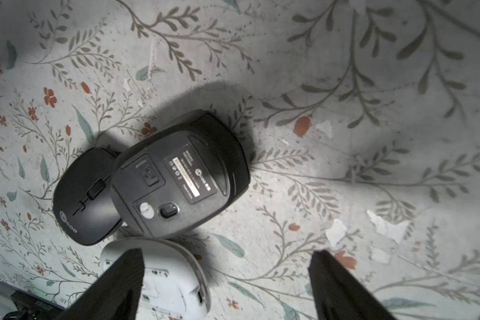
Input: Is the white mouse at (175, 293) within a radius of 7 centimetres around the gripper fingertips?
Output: no
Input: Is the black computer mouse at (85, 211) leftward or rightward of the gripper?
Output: left
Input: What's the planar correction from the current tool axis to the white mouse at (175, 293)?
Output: left: 0.039 metres / down: 0.079 metres
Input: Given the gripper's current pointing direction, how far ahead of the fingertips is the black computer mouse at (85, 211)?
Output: 0.066 metres
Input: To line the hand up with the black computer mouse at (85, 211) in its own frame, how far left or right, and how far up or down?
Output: left: 0.111 metres / down: 0.040 metres
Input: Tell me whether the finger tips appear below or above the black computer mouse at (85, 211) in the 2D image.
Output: below
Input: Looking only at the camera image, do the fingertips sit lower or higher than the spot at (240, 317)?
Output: higher
